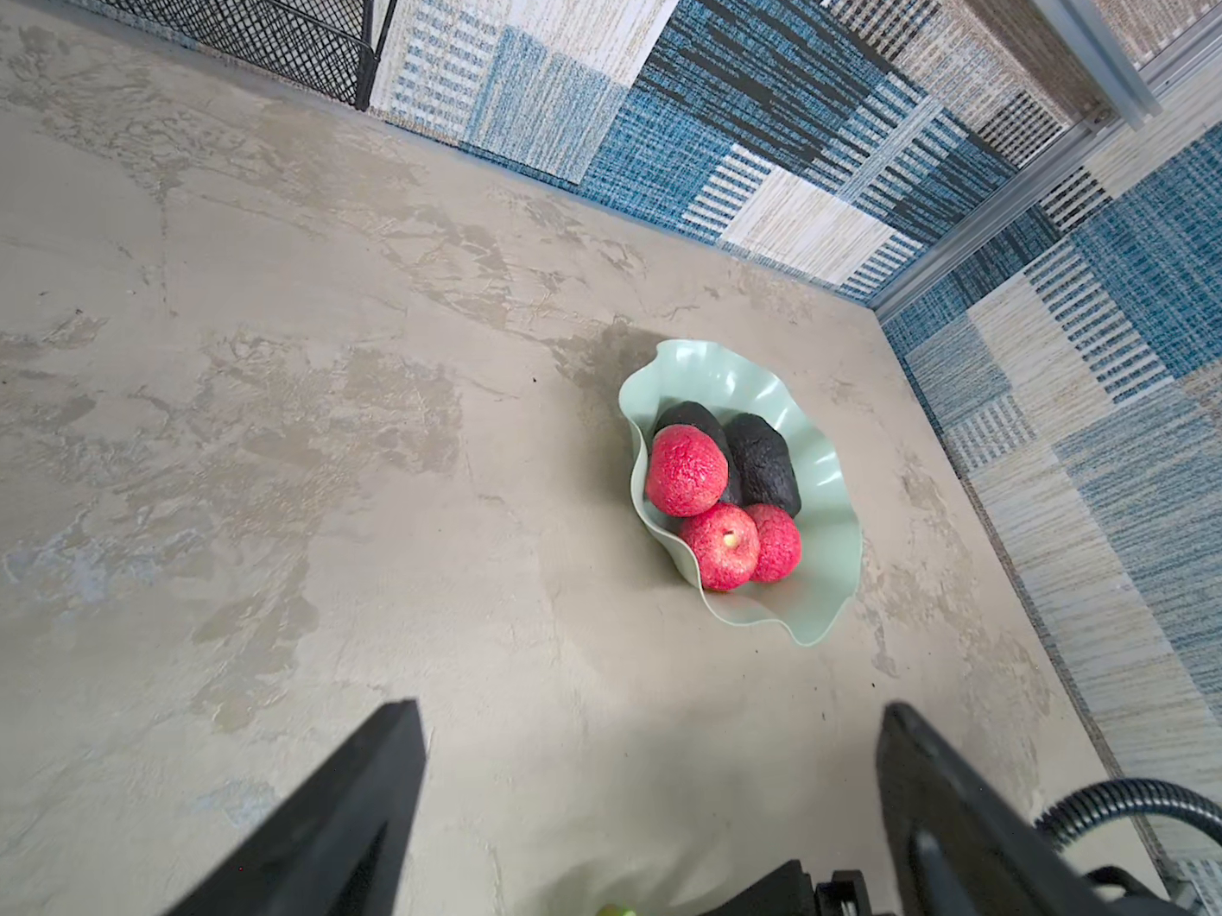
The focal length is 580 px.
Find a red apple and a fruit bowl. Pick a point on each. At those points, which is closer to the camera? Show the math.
Red apple: pixel (720, 535), depth: about 39.3 cm
Fruit bowl: pixel (704, 373), depth: about 49.6 cm
Depths: 39.3 < 49.6
Closer to the camera: red apple
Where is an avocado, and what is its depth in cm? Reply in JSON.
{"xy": [756, 441], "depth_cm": 47.8}
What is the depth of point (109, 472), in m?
0.270
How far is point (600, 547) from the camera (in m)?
0.400
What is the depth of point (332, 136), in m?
0.455
